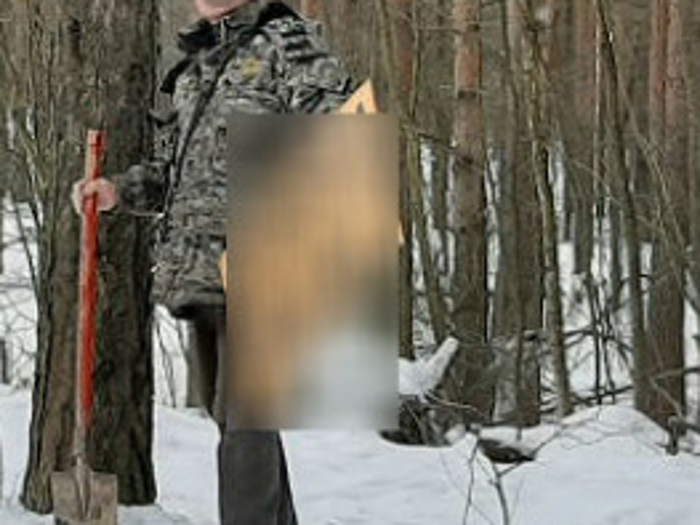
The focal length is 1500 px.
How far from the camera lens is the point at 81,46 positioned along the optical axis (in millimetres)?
4655

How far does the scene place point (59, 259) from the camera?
4741 millimetres

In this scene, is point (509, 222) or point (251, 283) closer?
point (251, 283)

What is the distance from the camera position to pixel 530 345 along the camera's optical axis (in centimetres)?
1080

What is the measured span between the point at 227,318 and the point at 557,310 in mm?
6705

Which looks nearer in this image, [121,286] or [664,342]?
[121,286]

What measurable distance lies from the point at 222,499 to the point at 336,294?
2.42 ft

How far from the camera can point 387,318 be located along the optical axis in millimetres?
4094

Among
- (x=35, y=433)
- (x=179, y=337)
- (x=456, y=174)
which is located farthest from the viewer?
(x=179, y=337)

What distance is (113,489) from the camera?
448 centimetres

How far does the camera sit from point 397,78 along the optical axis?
454 inches

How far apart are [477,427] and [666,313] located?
4594 millimetres

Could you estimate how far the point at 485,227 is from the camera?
11.2 m

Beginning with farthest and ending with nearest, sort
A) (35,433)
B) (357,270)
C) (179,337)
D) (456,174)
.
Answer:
(179,337)
(456,174)
(35,433)
(357,270)

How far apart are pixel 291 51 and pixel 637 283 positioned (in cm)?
676

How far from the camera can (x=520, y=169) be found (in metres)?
11.5

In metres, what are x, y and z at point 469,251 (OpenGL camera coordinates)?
(0.88, 0.08, -11.12)

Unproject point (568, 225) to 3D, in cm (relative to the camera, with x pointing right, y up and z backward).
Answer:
(387, 67, -2694)

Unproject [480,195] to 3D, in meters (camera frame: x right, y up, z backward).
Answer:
(0.95, 0.49, -11.05)

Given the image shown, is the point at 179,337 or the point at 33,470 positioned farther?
the point at 179,337

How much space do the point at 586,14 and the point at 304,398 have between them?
55.5 ft

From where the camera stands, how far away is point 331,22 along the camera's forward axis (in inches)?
688

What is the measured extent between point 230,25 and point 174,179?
479 millimetres
